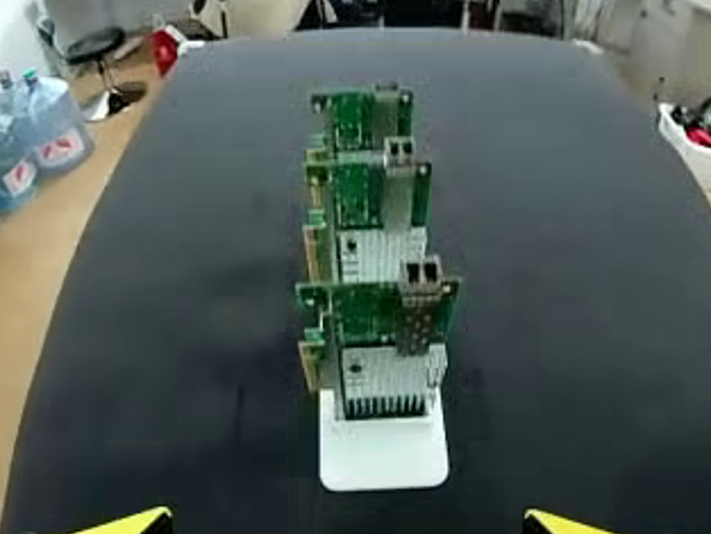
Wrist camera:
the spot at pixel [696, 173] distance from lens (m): 1.594
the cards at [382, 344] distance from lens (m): 0.213
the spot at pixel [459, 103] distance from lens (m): 0.555
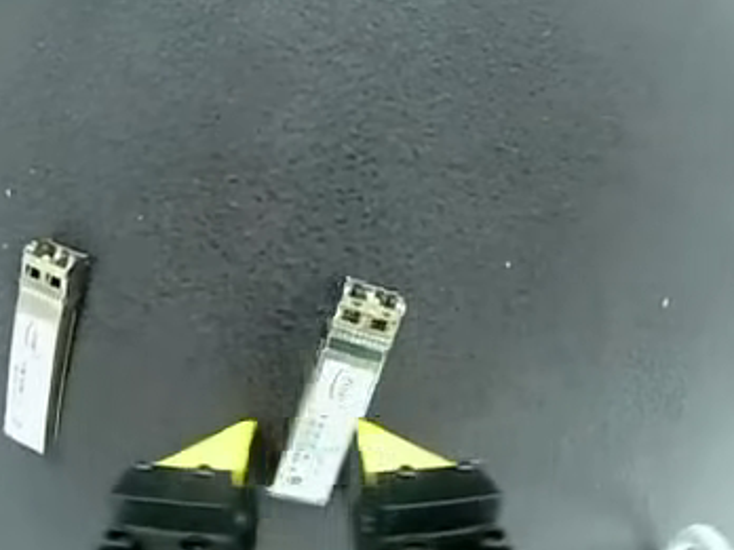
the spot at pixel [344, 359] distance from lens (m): 0.096
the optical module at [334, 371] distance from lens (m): 0.096
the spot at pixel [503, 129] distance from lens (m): 0.105
